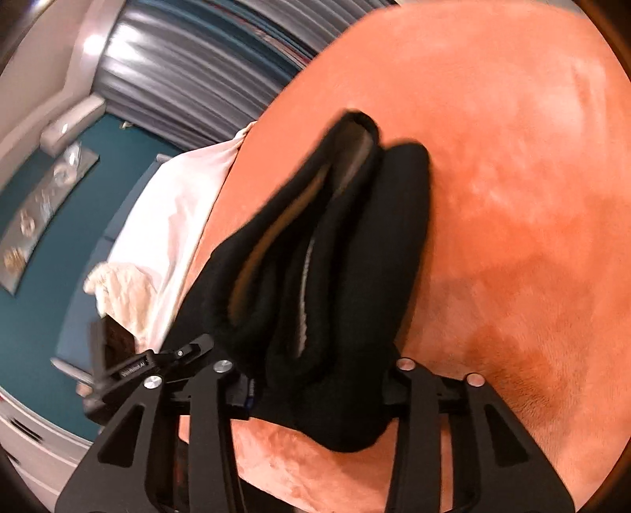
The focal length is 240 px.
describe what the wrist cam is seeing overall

A two-fingered gripper is at a folded or bunched black cloth item, above a plush orange cover. Off to the left there's a whitish cloth draped over the edge, a teal floor or wall area and some pale furniture. Grey pleated fabric that looks like a curtain hangs at the top.

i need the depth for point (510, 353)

7.5 cm

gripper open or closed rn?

Open, fingers apart around the black cloth

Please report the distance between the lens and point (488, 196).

11.3 cm

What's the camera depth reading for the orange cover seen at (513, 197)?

9.9 cm

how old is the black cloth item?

Can't tell its age from a photo.

